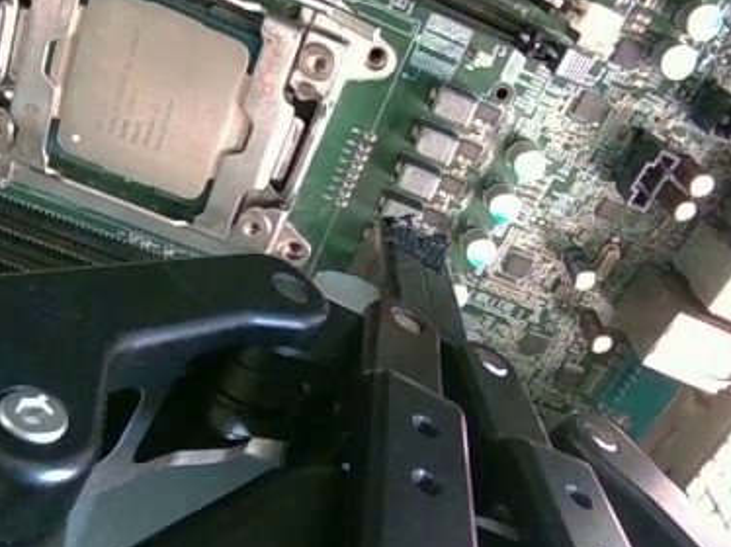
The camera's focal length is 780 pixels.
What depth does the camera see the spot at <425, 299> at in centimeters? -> 14.3
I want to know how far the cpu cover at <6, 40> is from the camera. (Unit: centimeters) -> 18.2
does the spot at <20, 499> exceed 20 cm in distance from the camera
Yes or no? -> no
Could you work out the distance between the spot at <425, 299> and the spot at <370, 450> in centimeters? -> 6.1
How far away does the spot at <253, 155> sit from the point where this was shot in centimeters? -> 19.3
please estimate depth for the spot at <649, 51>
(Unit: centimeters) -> 18.9
